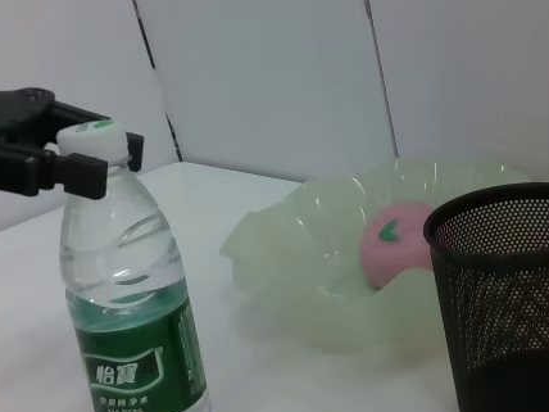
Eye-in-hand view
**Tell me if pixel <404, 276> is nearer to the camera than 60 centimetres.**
yes

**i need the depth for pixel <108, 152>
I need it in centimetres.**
37.6 centimetres

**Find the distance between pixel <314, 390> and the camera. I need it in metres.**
0.450 metres

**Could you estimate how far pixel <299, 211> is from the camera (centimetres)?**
59.3 centimetres

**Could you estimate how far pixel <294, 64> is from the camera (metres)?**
0.730 metres

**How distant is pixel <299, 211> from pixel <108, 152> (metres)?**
0.241 metres

